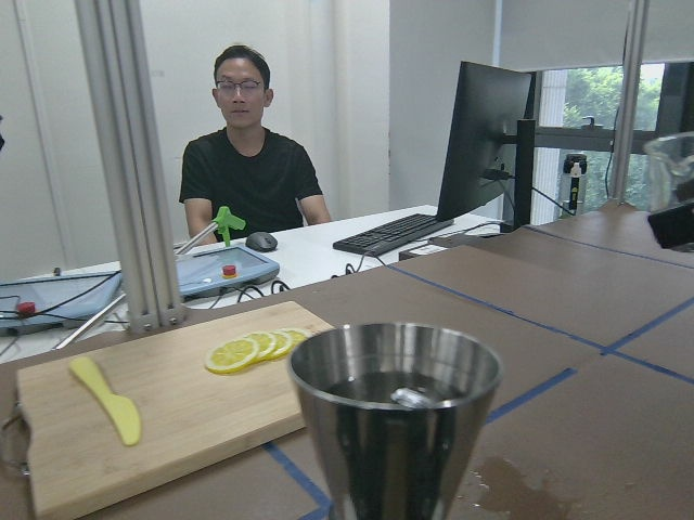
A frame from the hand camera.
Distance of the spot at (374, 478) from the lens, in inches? 4.1 in
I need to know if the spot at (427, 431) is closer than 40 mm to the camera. No
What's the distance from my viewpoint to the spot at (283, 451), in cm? 42.9 cm
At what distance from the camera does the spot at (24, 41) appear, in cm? 146.9 cm
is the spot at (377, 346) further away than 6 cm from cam Yes
